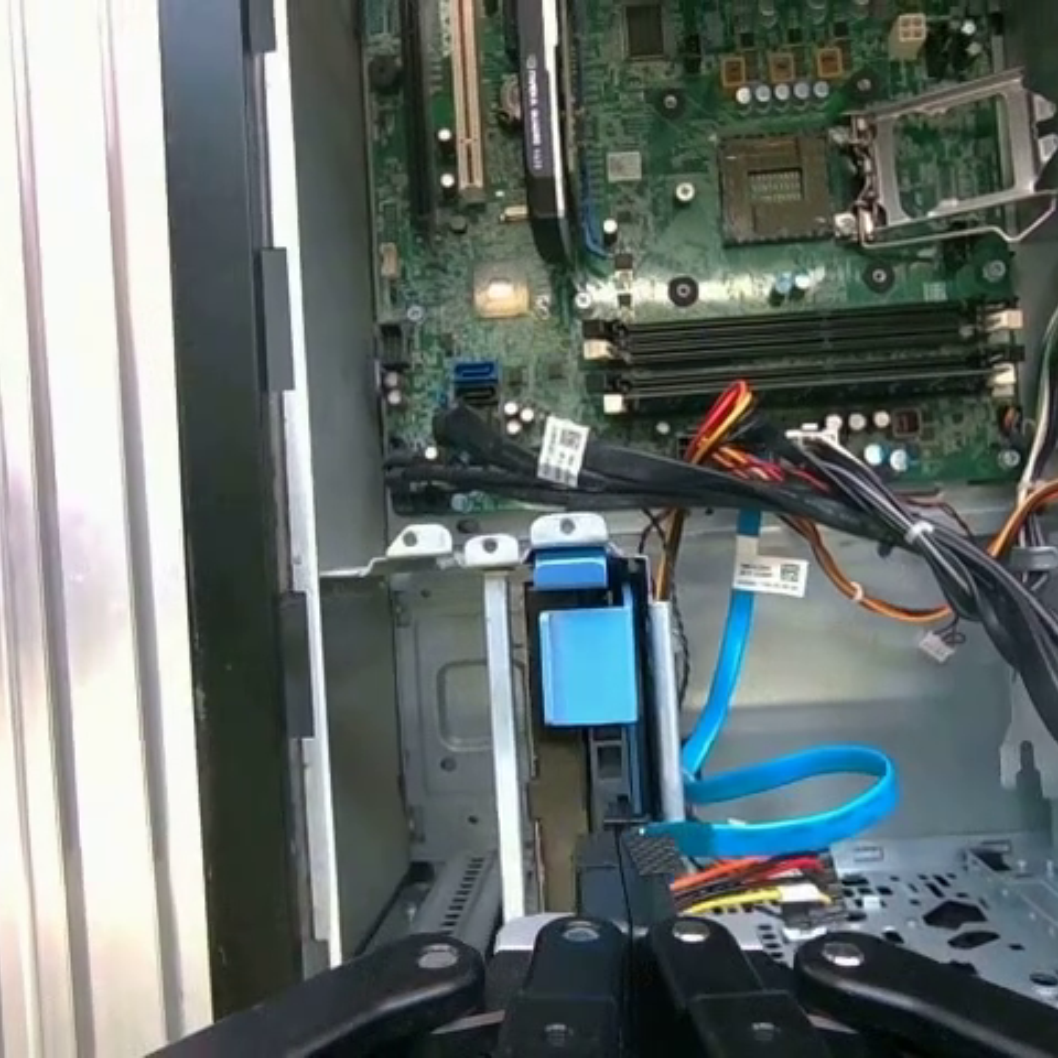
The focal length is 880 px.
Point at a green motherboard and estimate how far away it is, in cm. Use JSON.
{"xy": [704, 274], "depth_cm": 33.8}
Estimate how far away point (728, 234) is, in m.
0.337
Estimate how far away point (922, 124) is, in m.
0.332
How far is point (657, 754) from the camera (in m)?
0.207
